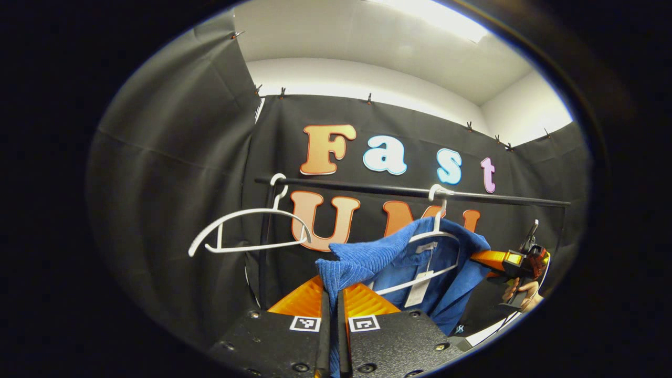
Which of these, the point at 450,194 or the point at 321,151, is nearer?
the point at 450,194

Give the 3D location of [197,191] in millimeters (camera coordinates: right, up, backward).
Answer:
(-503, 1, -464)

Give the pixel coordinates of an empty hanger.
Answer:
(247, 231)

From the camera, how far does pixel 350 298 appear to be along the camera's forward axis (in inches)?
3.83

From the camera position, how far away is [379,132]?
0.848 m

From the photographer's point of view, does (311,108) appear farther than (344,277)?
Yes

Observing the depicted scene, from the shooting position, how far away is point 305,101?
35.55 inches

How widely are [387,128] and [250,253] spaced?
43.08 inches

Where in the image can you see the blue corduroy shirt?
(399,256)

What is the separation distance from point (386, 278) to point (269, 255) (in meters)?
0.778

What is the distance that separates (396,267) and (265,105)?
1.153 meters

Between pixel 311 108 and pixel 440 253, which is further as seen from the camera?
pixel 311 108

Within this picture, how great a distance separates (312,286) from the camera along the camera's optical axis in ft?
0.359

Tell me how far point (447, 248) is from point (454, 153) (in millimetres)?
909

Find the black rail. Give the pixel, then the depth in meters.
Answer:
(367, 188), 0.295 meters

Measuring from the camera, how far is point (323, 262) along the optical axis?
0.391 feet

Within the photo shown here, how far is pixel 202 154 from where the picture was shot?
0.468 meters

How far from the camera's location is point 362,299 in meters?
0.096

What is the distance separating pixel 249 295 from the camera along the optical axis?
0.730 m

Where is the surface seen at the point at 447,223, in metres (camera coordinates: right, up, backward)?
(0.202, -0.065, -0.248)
